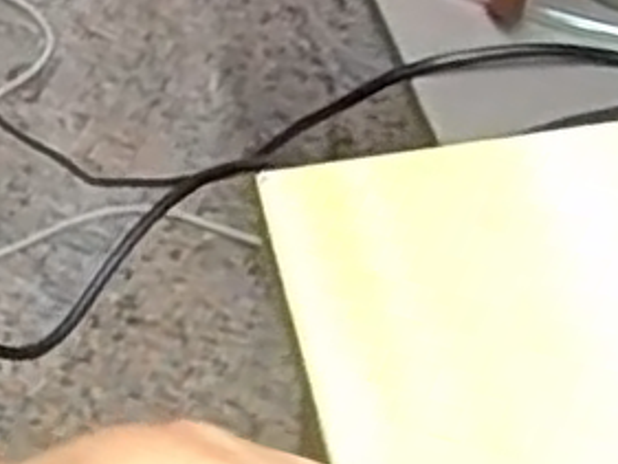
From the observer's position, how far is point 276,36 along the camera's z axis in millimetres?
1408

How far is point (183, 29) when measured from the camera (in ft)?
4.676

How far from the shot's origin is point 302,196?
38.3 cm

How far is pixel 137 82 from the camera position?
1357 millimetres

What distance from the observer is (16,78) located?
4.472ft

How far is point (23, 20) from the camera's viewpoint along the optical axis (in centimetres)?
140.1

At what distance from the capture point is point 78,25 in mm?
1406

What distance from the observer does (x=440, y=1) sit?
688 millimetres
